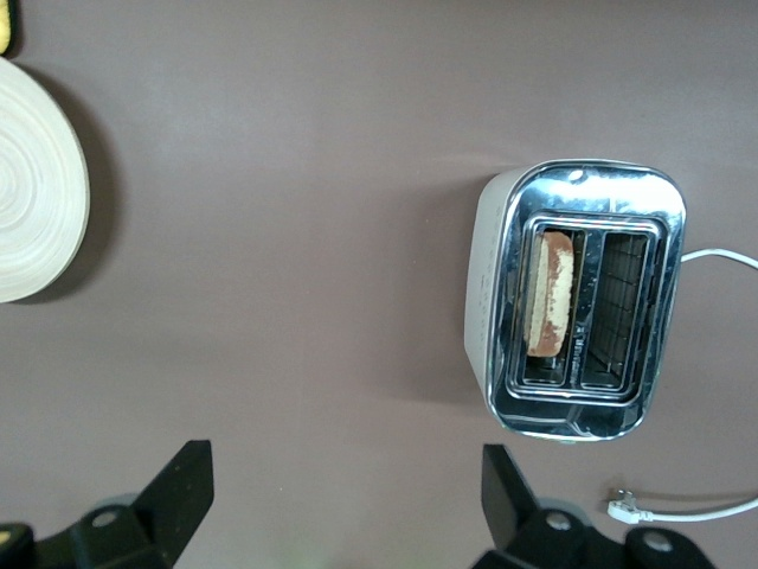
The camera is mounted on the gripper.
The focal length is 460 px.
the bread at (551, 272) aperture needed = 37 millimetres
the bread at (551, 272) estimated length = 105 millimetres
